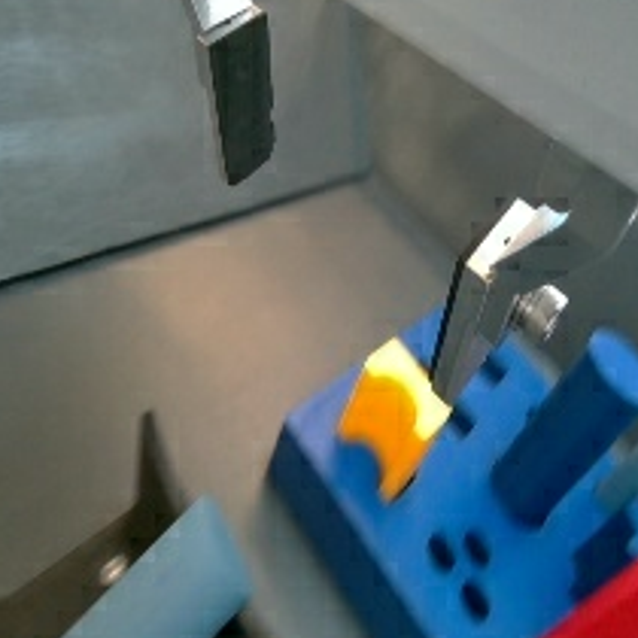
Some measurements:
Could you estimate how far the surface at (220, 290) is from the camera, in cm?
41.4 cm
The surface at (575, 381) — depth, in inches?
10.7 in
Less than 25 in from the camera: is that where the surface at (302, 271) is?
yes
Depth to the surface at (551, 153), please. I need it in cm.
49.5 cm
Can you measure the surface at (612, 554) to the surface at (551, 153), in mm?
326 mm
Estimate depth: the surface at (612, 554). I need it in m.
0.279 m
